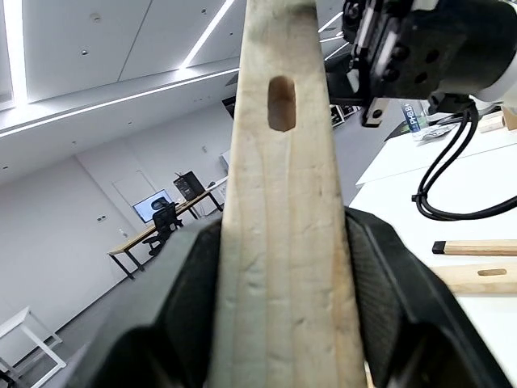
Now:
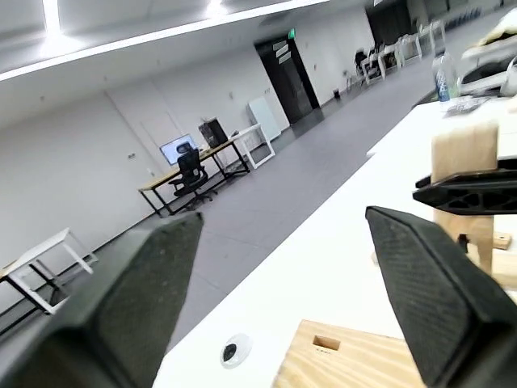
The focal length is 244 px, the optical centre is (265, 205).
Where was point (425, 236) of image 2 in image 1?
on the gripper
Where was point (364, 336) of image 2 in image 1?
hidden
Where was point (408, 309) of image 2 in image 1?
on the gripper
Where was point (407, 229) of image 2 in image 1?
on the gripper
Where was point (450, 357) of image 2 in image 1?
on the gripper
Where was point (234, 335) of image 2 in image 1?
out of view
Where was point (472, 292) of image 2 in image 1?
on the gripper
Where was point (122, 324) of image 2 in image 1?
on the gripper
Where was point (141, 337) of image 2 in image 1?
on the gripper
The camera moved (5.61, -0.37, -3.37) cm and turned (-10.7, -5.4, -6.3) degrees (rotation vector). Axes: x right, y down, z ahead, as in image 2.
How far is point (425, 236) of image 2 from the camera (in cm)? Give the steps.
Match in image 1: it moves with the camera, so can't triangulate
Estimated depth ≈ 6.4 cm
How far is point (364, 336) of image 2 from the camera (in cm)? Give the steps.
Match in image 1: hidden, so can't triangulate
Estimated depth ≈ 27.2 cm
